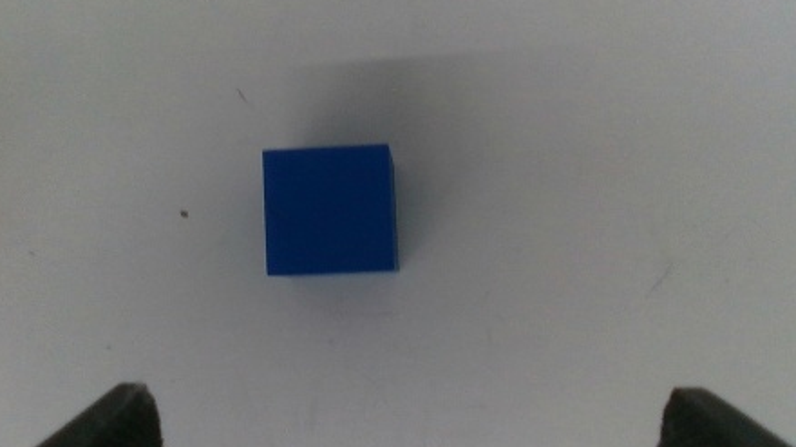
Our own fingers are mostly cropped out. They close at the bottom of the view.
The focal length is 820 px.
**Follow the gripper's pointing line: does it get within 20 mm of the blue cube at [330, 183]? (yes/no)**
No.

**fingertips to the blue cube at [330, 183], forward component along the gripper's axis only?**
19.7 cm.

